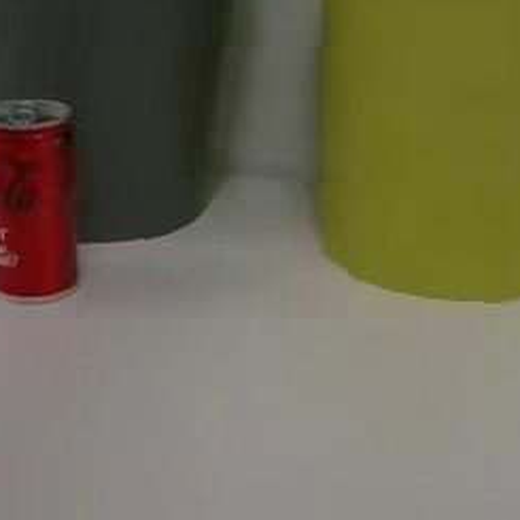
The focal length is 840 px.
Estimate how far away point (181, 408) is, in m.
0.39
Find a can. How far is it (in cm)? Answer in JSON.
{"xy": [28, 164], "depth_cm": 43.4}
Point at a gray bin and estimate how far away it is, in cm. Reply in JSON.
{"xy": [126, 1], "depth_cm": 47.5}
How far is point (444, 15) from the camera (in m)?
0.41
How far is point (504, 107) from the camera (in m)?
0.42
